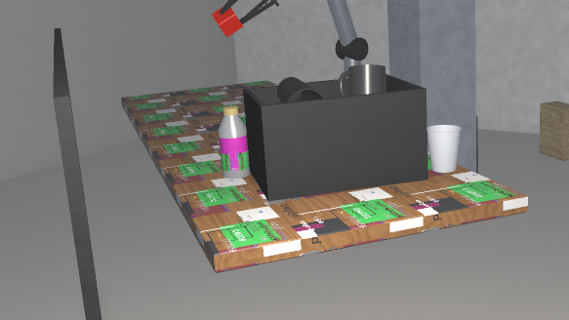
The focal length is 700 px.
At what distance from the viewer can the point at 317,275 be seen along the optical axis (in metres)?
2.51

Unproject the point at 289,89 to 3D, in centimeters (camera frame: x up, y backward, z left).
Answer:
(12.8, -125.9, -0.9)

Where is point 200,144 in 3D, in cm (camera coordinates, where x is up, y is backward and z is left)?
(3.6, -166.7, 20.1)

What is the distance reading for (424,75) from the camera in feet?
9.47

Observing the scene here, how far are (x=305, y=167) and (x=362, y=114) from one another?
0.447ft

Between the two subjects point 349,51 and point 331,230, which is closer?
point 331,230

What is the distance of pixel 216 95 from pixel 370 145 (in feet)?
3.86

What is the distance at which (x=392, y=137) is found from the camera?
4.088 feet

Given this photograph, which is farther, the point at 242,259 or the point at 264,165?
the point at 264,165

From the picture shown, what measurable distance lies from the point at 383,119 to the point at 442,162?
0.16 m

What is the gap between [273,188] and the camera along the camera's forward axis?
1.22m

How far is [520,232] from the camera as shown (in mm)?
2754

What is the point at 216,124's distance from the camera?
1882 millimetres

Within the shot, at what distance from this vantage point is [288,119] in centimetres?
119.7

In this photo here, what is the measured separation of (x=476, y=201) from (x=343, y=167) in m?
0.24

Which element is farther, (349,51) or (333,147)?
(349,51)

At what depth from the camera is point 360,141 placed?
4.053 ft
